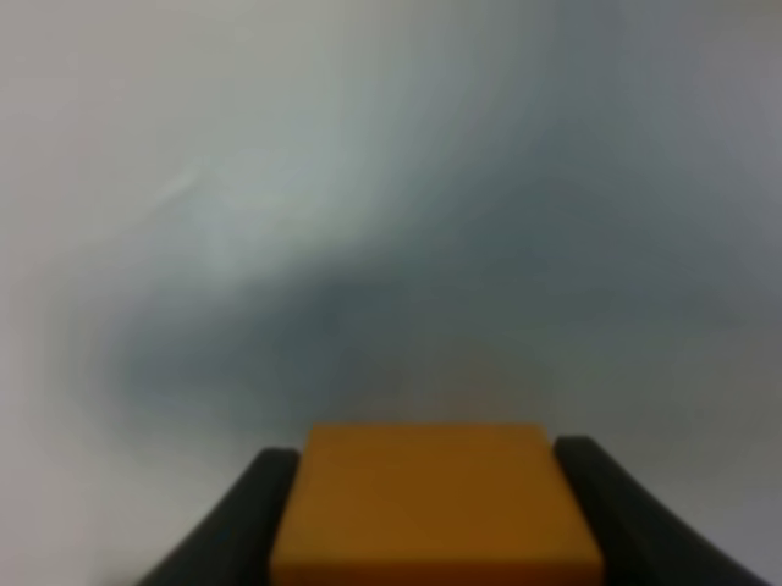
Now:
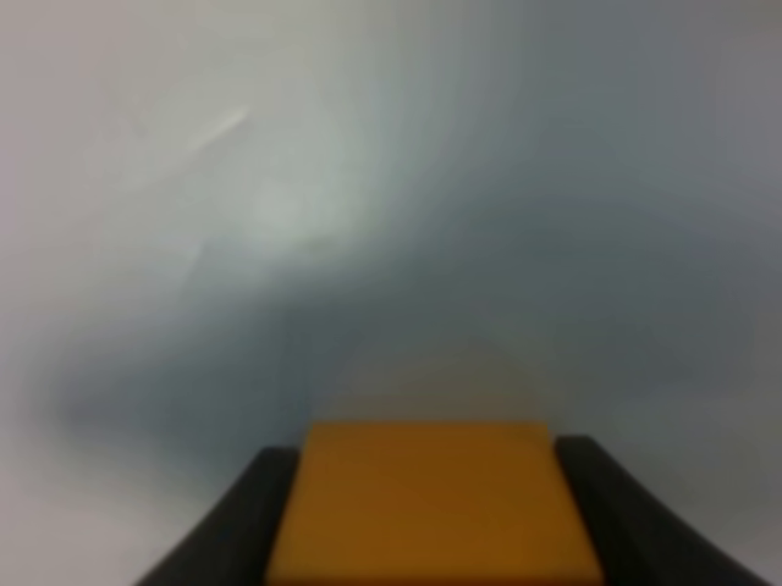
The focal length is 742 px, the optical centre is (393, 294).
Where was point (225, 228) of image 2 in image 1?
[162, 272]
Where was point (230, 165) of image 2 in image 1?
[167, 217]
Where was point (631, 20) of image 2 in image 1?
[505, 107]
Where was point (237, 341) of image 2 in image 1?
[171, 370]
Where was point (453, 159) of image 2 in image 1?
[360, 217]
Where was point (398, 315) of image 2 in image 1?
[314, 350]
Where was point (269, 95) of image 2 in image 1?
[202, 159]
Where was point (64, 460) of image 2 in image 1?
[14, 475]
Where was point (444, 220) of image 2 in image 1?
[352, 269]
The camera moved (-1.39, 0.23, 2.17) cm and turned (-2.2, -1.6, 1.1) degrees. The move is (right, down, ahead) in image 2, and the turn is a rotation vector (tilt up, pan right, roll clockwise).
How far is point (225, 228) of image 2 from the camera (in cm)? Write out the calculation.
In image 1: (162, 272)
Lens distortion: small
With the camera's turn undone = (162, 272) rotated by (2.2, 1.6, -1.1) degrees = (184, 248)
Shift in x = 184 − 225 = -41 px
Pixels from centre = 184 − 393 = -209 px
Depth = (focal length × move right − pixels from centre × move ahead) ÷ shift = (742 × (-1.39) − (-209) × 2.17) ÷ (-41) = (-1031.38 − (-453.53)) ÷ (-41) = -577.85 ÷ (-41) = 14.1 cm
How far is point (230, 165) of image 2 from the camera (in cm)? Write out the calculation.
In image 1: (167, 217)
Lens distortion: small
With the camera's turn undone = (167, 217) rotated by (2.2, 1.6, -1.1) degrees = (187, 193)
Shift in x = 187 − 230 = -43 px
Pixels from centre = 187 − 393 = -206 px
Depth = (focal length × move right − pixels from centre × move ahead) ÷ shift = (742 × (-1.39) − (-206) × 2.17) ÷ (-43) = (-1031.38 − (-447.02)) ÷ (-43) = -584.36 ÷ (-43) = 13.6 cm
